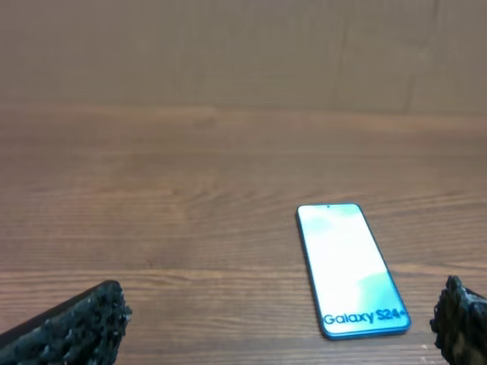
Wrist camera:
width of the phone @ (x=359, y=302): 0.076 m
